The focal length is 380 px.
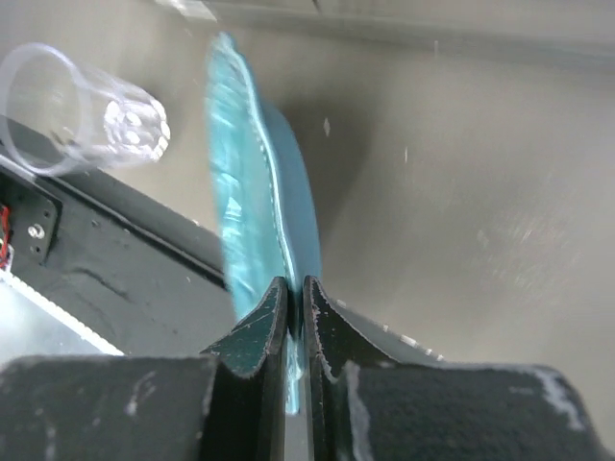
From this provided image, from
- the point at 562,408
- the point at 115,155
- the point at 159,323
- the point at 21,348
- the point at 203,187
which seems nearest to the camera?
the point at 562,408

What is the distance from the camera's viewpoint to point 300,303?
112 millimetres

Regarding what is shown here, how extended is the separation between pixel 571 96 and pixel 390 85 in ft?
0.368

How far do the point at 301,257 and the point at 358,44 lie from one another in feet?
0.636

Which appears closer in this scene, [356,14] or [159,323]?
[356,14]

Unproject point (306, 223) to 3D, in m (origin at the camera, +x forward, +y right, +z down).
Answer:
(0.155, -0.001, -0.004)

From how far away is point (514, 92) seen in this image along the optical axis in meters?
0.241

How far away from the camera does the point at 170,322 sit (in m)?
0.346

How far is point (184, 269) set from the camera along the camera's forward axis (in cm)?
33.9

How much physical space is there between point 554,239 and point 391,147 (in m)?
0.124

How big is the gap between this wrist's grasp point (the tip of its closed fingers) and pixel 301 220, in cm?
2.6

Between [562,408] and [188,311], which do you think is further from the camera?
[188,311]

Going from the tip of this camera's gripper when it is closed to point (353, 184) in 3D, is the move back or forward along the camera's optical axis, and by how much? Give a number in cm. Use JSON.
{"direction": "forward", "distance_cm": 13.3}

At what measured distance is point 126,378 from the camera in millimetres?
32

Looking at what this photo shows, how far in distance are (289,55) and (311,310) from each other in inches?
9.39

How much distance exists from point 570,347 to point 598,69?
177 mm

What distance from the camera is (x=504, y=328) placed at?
26.2cm

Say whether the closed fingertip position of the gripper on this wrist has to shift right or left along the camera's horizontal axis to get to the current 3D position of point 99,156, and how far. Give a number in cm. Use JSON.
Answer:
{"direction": "left", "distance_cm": 15.3}

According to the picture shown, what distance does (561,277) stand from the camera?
0.808ft

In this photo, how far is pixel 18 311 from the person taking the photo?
414 mm

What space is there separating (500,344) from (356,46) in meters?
0.235

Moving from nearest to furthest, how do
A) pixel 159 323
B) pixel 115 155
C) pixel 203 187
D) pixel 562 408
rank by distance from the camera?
1. pixel 562 408
2. pixel 115 155
3. pixel 203 187
4. pixel 159 323

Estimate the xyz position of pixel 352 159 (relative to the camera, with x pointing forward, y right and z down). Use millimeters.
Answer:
(280, 33, -55)

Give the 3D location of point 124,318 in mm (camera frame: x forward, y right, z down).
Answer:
(362, -177, 82)

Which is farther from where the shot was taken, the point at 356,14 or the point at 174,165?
the point at 174,165

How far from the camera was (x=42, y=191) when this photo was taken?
37.9cm

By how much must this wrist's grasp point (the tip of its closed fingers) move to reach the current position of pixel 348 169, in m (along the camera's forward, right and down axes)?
(0.133, 0.034, -0.068)
